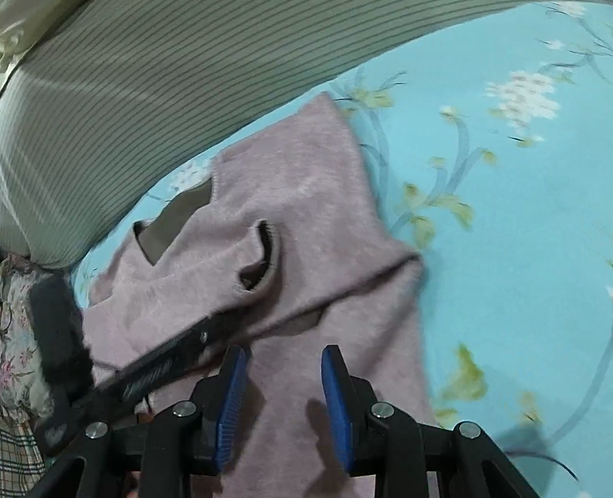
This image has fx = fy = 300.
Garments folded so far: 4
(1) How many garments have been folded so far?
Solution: 4 garments
(2) How far into the scene is the spot at (265,334), counting from the camera?
Solution: Approximately 22.7 centimeters
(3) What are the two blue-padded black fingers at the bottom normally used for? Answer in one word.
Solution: gripping
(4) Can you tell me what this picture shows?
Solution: A black gripper with blue-padded fingers is held over a partly folded, dusty pink garment on a light blue floral cloth, with striped fabric behind it.
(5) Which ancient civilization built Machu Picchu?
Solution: The Inca civilization built Machu Picchu in the 15th century.
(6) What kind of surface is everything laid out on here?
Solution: light blue floral fabric
